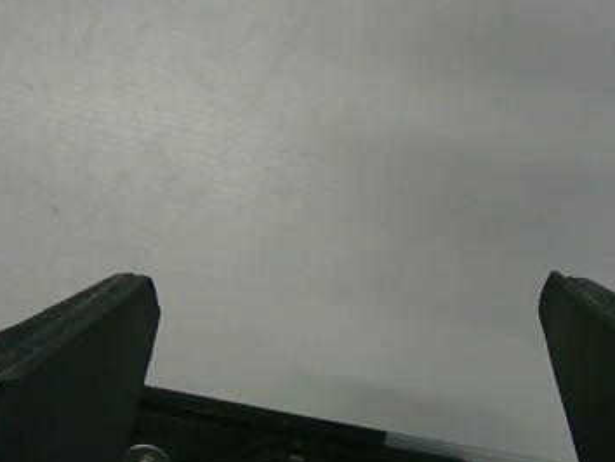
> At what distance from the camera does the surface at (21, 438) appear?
Approximately 92 millimetres.
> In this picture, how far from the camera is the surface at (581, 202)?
Approximately 322 millimetres.
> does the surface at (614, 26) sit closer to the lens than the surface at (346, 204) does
Yes.
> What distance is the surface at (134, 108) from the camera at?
Approximately 323 millimetres.
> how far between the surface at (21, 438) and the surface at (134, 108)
Approximately 249 millimetres.
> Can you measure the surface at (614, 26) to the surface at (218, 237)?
Approximately 210 millimetres.
